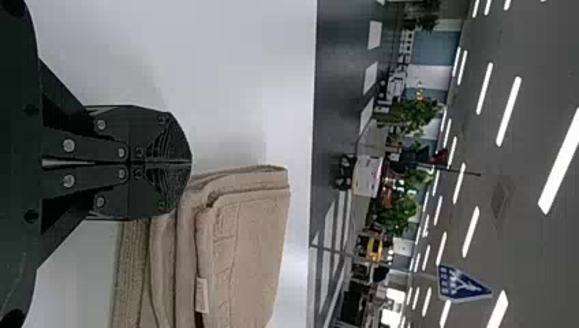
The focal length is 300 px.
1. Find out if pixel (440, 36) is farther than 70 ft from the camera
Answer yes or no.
no
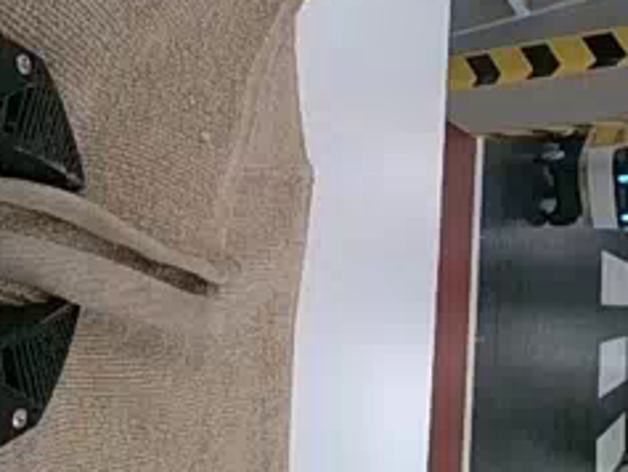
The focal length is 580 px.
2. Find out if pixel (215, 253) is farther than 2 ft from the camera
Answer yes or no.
no
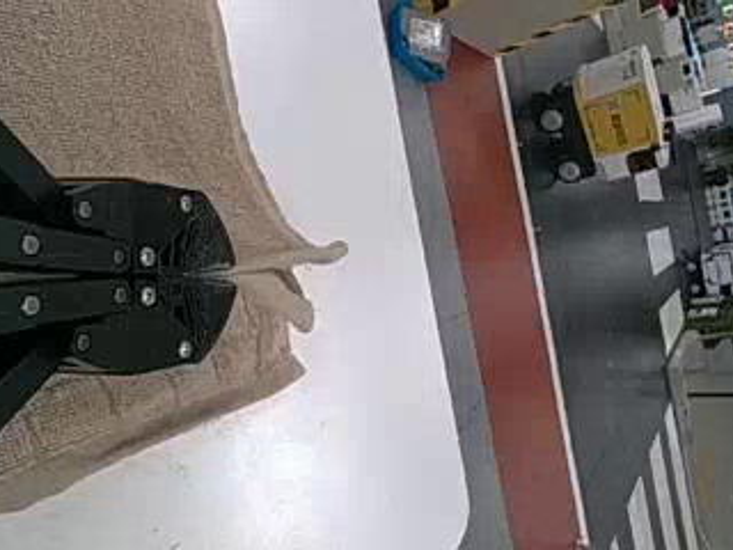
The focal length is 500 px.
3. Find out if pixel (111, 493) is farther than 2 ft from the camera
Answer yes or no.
no
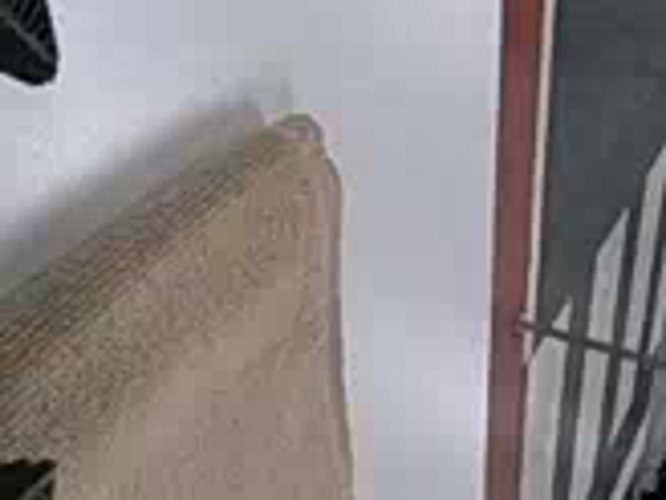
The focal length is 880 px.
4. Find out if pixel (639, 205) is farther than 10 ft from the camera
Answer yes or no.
yes
